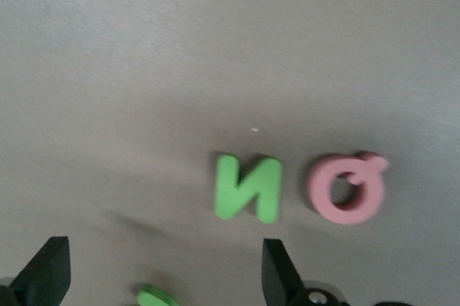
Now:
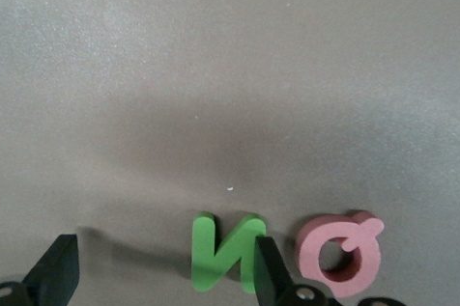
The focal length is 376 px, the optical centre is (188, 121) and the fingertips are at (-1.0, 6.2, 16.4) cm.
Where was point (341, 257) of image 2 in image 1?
[349, 190]
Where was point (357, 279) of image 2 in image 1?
[363, 210]
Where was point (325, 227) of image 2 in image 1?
[334, 163]
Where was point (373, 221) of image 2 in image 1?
[378, 159]
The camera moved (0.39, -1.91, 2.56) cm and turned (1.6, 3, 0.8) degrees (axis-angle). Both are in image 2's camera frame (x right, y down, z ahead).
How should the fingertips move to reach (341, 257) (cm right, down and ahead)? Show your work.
Same point in image 1: (349, 190)
Lens distortion: small
Without the rotation = (349, 190) rotated by (-1.6, -3, -0.8) degrees = (328, 197)
Disparity in y = 197 − 257 = -60 px
Pixels from centre = 197 − 121 = 76 px
Depth = (focal length × move down − pixels from centre × move ahead) / disparity = (376 × (-1.91) − 76 × 2.56) / (-60) = (-718.16 − 194.56) / (-60) = -912.72 / (-60) = 15.2 cm
Right of the camera = (x − centre x) × depth / focal length = (341 − 188) × 15.2 / 376 = 6.2 cm
Down from the camera = (y − centre y) × depth / focal length = (257 − 121) × 15.2 / 376 = 5.5 cm
Offset = (right, down, depth) − fingertips = (6.2, 5.5, 15.2) − (-1.0, 6.2, 16.4) = (7.2, -0.7, -1.2) cm
Is that point where the fingertips would close? no
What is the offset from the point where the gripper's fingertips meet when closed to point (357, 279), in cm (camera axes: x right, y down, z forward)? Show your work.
Same point in image 1: (363, 210)
Lens distortion: small
Without the rotation = (363, 210) rotated by (-1.6, -3, -0.8) degrees = (342, 217)
Disparity in y = 217 − 279 = -62 px
Pixels from centre = 217 − 121 = 96 px
Depth = (focal length × move down − pixels from centre × move ahead) / disparity = (376 × (-1.91) − 96 × 2.56) / (-62) = (-718.16 − 245.76) / (-62) = -963.92 / (-62) = 15.5 cm
Right of the camera = (x − centre x) × depth / focal length = (357 − 188) × 15.5 / 376 = 7.0 cm
Down from the camera = (y − centre y) × depth / focal length = (279 − 121) × 15.5 / 376 = 6.5 cm
Offset = (right, down, depth) − fingertips = (7.0, 6.5, 15.5) − (-1.0, 6.2, 16.4) = (8.0, 0.3, -0.9) cm
Is that point where the fingertips would close? no
